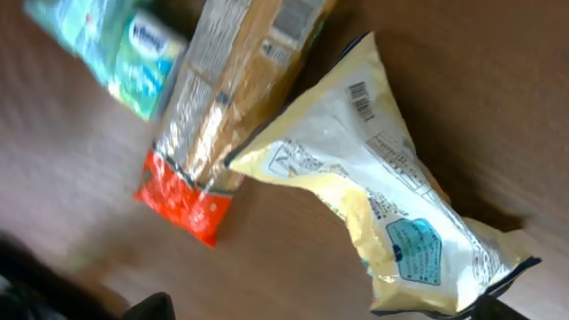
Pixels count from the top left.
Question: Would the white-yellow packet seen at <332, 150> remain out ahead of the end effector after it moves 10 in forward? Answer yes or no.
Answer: No.

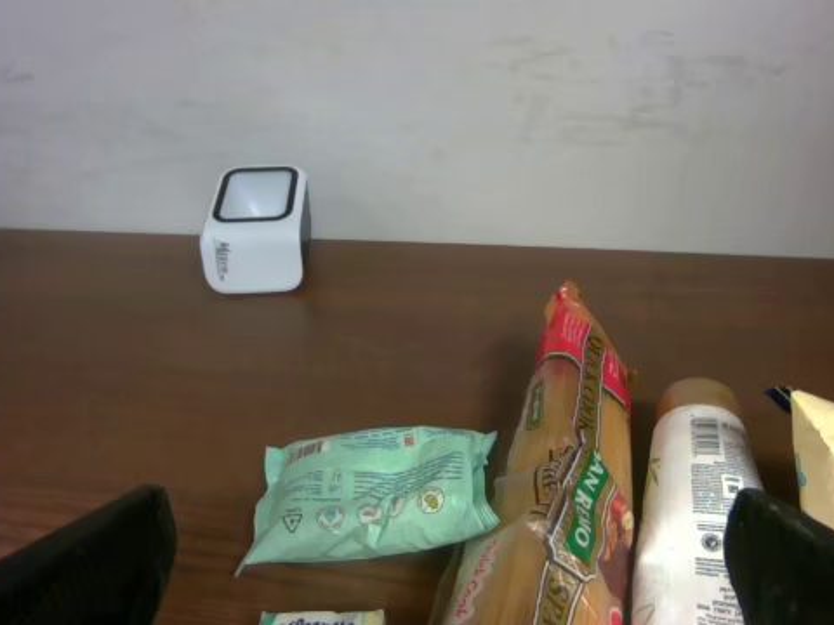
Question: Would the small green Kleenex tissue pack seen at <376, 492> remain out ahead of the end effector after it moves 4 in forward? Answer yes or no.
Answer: Yes.

